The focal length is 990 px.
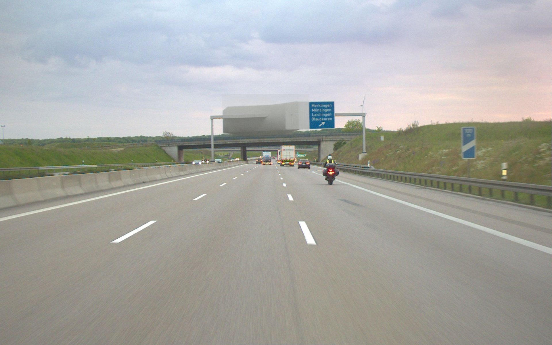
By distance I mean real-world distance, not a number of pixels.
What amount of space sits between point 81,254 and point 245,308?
589cm

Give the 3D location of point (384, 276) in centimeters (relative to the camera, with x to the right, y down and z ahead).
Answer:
(142, 136, 1263)

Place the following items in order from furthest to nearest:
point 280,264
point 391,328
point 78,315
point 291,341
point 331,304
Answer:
1. point 280,264
2. point 331,304
3. point 78,315
4. point 391,328
5. point 291,341

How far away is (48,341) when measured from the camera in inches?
319

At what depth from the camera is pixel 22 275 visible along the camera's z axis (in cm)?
1248

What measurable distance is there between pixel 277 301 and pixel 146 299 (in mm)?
1388

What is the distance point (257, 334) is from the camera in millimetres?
8463

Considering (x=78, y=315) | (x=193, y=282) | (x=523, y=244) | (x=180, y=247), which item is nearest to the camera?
(x=78, y=315)

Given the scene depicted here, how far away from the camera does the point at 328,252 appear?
1561 centimetres

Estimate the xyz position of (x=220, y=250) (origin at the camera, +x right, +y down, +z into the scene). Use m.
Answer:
(-0.86, 1.31, 15.92)

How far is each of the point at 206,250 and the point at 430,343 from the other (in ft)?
27.1

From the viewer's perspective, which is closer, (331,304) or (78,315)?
(78,315)

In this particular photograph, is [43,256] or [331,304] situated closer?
[331,304]

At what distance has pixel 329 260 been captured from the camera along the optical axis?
47.6 feet

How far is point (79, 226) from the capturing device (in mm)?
21080

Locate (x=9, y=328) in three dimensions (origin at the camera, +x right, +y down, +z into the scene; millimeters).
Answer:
(-2316, 1389, 8623)

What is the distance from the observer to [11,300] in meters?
10.3

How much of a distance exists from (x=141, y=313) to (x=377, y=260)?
5.73 m

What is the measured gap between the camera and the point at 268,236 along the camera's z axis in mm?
18824

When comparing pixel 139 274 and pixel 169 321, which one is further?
pixel 139 274

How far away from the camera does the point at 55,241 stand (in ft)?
57.2

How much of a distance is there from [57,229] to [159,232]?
83.9 inches

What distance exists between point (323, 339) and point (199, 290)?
3265 millimetres
